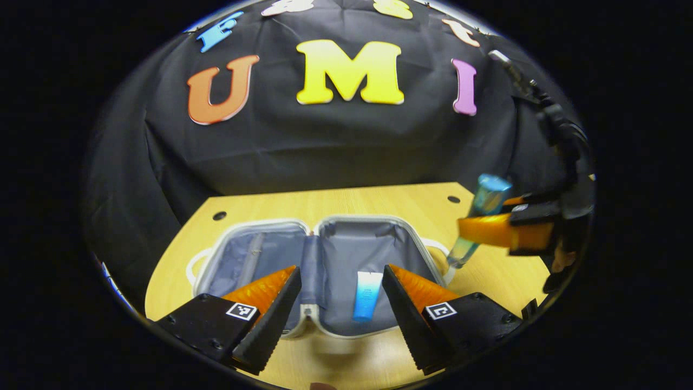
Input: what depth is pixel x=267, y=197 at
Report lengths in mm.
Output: 545 millimetres
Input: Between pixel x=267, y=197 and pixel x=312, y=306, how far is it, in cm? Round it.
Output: 45 centimetres
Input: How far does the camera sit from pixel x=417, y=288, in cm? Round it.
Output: 10 centimetres
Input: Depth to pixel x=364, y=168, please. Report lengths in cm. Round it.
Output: 56 centimetres
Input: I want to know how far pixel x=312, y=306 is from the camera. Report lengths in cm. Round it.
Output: 19 centimetres
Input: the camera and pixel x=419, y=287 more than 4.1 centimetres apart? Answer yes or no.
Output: Yes
